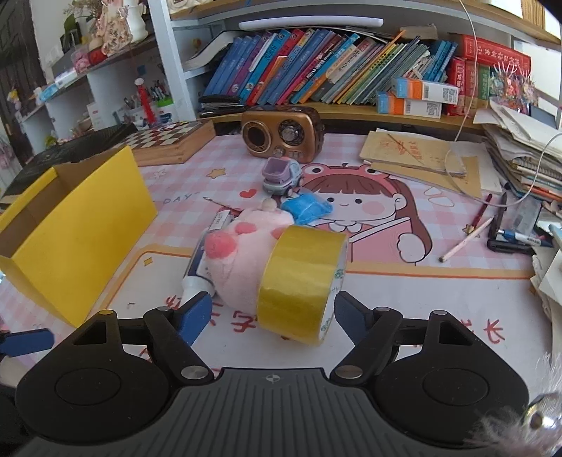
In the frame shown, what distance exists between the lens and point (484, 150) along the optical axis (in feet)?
1.189

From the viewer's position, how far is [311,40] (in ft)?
1.505

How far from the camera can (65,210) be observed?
0.695ft

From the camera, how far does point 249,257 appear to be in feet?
0.614

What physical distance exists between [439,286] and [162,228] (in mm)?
343

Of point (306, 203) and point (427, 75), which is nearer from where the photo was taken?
point (306, 203)

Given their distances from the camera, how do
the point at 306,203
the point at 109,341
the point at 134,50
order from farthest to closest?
the point at 134,50
the point at 306,203
the point at 109,341

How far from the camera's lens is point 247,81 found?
562 mm

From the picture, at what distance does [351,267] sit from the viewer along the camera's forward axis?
24.8cm

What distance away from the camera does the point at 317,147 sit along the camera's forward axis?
15.50 inches

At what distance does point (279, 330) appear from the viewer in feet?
0.557

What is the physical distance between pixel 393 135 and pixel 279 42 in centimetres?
32.7

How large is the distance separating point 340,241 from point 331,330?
0.270 feet

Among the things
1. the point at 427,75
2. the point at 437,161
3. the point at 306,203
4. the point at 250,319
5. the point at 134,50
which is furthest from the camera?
the point at 134,50

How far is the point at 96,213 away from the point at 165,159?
0.909 feet

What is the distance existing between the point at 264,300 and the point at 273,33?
0.584 meters

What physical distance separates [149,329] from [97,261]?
0.811 feet

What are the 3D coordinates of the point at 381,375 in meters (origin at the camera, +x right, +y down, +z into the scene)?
(0.027, 0.034, 0.053)

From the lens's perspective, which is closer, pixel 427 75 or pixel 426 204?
pixel 426 204

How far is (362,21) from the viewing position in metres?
0.378

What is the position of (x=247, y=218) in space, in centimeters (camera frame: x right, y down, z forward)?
(-1.9, -1.3, 21.4)

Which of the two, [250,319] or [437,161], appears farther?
[437,161]

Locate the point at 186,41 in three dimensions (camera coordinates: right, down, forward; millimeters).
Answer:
(-226, -514, 537)
